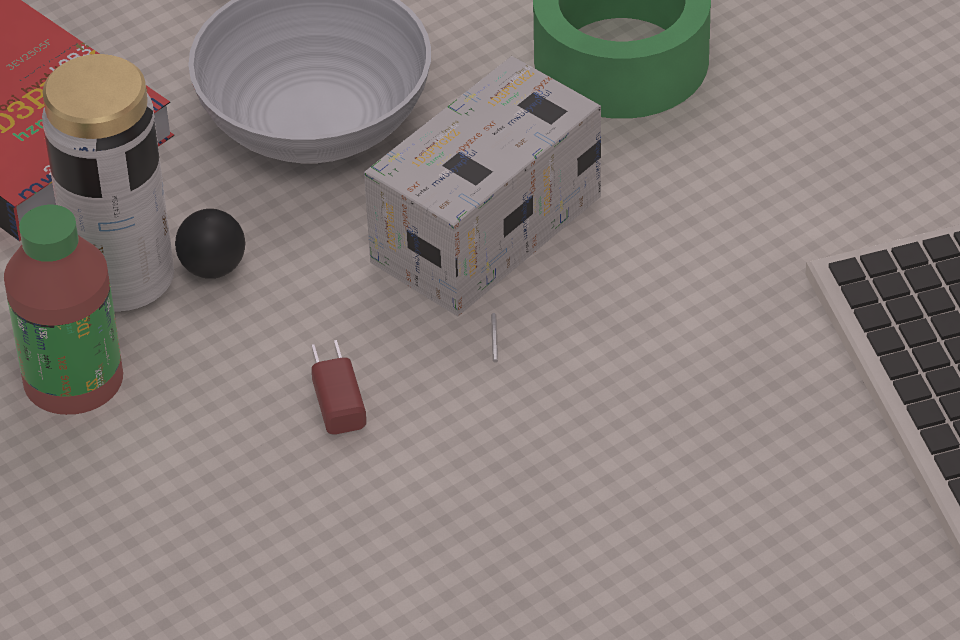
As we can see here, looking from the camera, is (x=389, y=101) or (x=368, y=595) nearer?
(x=368, y=595)

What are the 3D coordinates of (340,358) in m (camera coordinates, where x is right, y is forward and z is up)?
(-0.077, 1.830, -0.021)

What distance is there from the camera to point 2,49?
2.001 m

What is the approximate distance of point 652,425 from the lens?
1815 millimetres

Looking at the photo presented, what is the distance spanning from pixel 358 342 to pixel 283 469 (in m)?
0.101

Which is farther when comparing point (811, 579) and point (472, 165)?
point (472, 165)

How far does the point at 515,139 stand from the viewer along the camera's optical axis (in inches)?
73.54

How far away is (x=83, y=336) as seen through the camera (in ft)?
5.878

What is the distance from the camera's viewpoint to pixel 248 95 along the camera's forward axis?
1.996 meters

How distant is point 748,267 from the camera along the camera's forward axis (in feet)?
6.222

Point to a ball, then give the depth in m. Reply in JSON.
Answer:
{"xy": [210, 243], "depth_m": 1.873}

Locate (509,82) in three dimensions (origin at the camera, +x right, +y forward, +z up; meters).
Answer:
(0.017, 1.901, 0.136)

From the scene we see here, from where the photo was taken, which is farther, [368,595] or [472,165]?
[472,165]

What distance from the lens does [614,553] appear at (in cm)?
175.3

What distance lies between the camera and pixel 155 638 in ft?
5.648

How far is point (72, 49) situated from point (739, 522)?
0.523 metres

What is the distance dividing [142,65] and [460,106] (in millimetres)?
243

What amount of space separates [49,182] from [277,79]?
168mm
